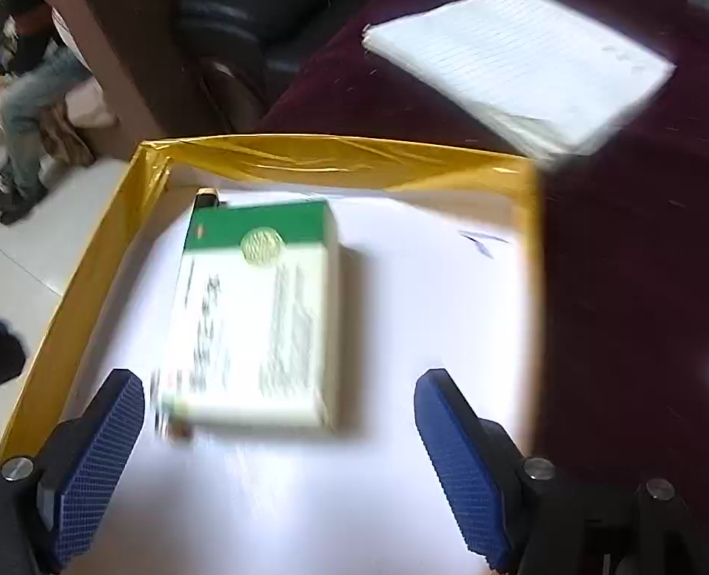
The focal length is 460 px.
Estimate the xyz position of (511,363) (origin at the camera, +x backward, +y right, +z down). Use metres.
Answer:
(-0.197, 0.072, 0.035)

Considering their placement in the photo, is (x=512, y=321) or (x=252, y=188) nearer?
(x=512, y=321)

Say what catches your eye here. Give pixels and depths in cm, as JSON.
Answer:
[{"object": "yellow-rimmed tray", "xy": [337, 148], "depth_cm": 22.5}, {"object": "maroon tablecloth", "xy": [670, 256], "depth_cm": 20.7}]

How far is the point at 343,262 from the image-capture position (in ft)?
0.755

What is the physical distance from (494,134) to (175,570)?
11.56 inches

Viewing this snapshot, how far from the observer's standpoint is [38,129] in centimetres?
126.1

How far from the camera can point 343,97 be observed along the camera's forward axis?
0.294m

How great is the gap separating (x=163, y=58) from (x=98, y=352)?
1046mm

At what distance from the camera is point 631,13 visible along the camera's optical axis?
0.987 ft

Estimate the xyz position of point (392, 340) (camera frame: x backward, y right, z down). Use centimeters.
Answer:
(-21.1, 1.8, 2.4)

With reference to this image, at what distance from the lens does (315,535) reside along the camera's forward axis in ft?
0.572

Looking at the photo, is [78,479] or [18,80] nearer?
[78,479]

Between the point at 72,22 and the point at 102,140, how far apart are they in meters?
0.574

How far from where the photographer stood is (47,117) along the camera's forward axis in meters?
1.215

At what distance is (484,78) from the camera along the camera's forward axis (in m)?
0.272

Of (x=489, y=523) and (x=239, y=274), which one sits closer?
(x=489, y=523)

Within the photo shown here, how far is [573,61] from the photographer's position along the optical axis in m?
0.276

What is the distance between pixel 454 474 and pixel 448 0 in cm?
38.3
